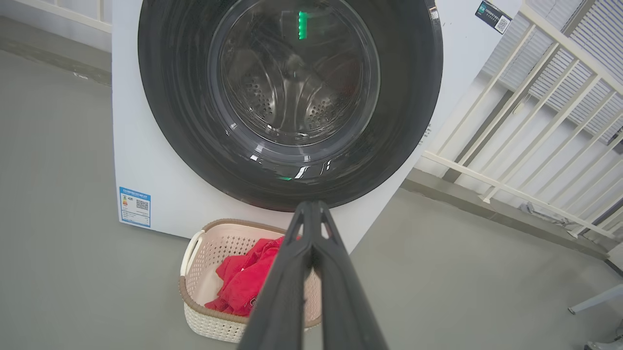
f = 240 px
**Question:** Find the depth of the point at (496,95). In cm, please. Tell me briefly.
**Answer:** The point at (496,95) sits 123.5 cm from the camera.

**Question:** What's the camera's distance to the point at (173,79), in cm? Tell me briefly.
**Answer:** The point at (173,79) appears at a camera distance of 37.6 cm.

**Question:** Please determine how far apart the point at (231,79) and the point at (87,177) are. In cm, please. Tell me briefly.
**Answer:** The real-world distance between the point at (231,79) and the point at (87,177) is approximately 49.4 cm.

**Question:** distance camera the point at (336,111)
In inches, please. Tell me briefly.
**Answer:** The point at (336,111) appears at a camera distance of 18.7 in.

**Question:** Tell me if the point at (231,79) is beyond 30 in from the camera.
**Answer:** No

